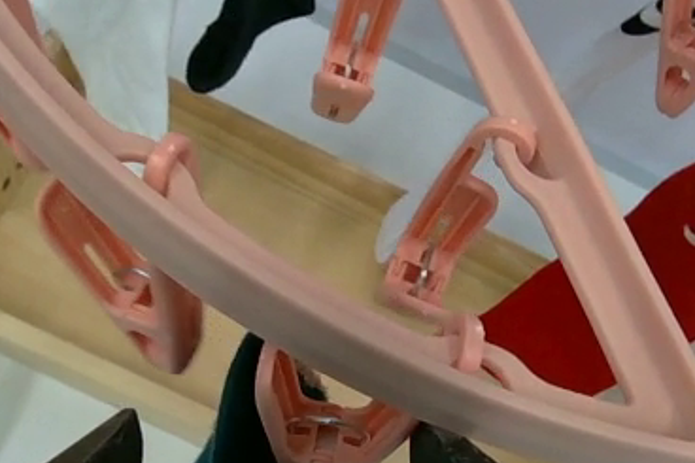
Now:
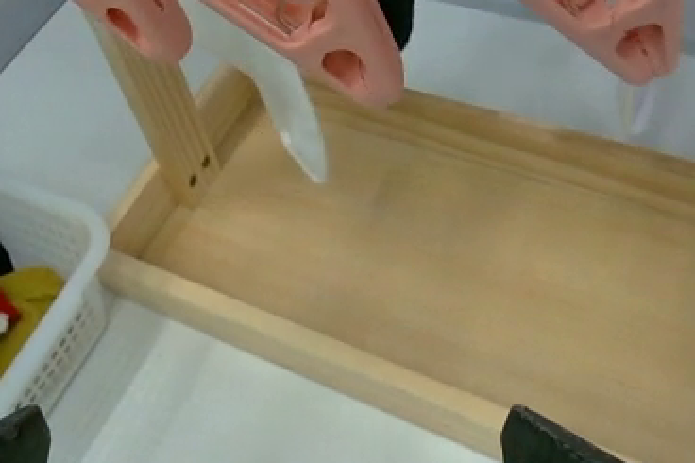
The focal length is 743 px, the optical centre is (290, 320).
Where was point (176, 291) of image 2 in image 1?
[2, 330]
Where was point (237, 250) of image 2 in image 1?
[56, 267]
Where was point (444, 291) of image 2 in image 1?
hidden
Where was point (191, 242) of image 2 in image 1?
[5, 257]
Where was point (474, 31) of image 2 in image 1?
[302, 40]
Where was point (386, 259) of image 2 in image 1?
hidden
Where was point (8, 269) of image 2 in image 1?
out of view
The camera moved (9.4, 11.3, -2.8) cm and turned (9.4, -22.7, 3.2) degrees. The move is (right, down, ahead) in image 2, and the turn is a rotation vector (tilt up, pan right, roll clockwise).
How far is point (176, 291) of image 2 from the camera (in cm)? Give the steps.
In image 1: (2, 330)
Lens distortion: small
Corrected for the turn = (2, 330) rotated by (-9.4, 22.7, -3.2) degrees = (312, 457)
Shift in y = 457 - 291 = 166 px
Pixels from centre = 457 - 320 = 137 px
Depth = (focal length * move down - pixels from centre * move ahead) / shift = (743 * 11.3 - 137 * (-2.8)) / 166 = (8395.9 - (-383.6)) / 166 = 8779.5 / 166 = 52.9 cm
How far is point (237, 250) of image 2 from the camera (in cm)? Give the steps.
In image 1: (56, 267)
Lens distortion: small
Corrected for the turn = (56, 267) rotated by (-9.4, 22.7, -3.2) degrees = (359, 395)
Shift in y = 395 - 250 = 145 px
Pixels from centre = 395 - 320 = 75 px
Depth = (focal length * move down - pixels from centre * move ahead) / shift = (743 * 11.3 - 75 * (-2.8)) / 145 = (8395.9 - (-210)) / 145 = 8605.9 / 145 = 59.4 cm
